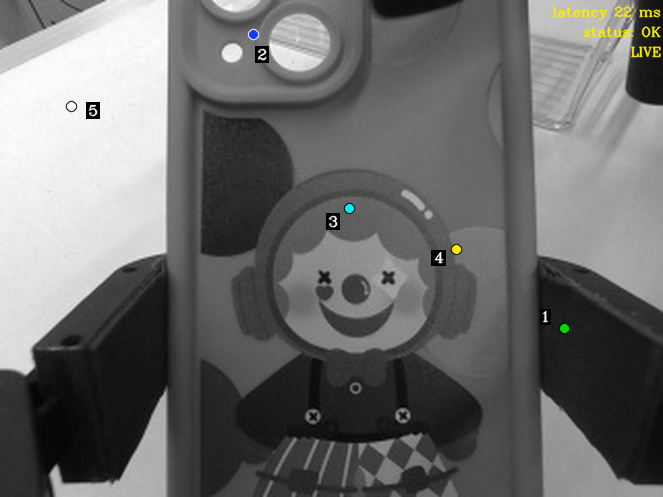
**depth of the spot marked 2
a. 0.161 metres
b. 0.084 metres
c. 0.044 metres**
b. 0.084 metres

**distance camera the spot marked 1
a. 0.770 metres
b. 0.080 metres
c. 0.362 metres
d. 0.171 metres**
b. 0.080 metres

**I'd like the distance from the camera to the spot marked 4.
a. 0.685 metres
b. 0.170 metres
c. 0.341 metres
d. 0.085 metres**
d. 0.085 metres

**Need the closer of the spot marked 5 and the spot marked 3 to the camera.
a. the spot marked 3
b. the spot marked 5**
a. the spot marked 3

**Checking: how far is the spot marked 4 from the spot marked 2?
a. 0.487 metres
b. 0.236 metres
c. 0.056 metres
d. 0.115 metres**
c. 0.056 metres

